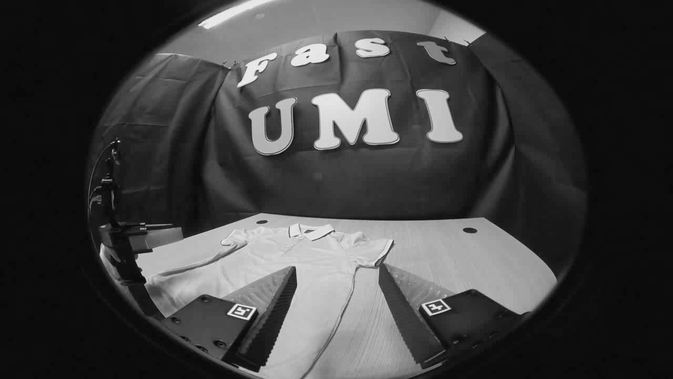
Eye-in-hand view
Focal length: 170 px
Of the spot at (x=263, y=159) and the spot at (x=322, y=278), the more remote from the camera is the spot at (x=263, y=159).
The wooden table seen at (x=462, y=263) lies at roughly 29 centimeters from the camera.
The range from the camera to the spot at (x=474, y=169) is 51 centimeters.
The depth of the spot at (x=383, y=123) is 59 centimeters.
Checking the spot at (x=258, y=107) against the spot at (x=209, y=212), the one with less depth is the spot at (x=258, y=107).
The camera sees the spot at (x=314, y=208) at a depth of 76 centimeters.
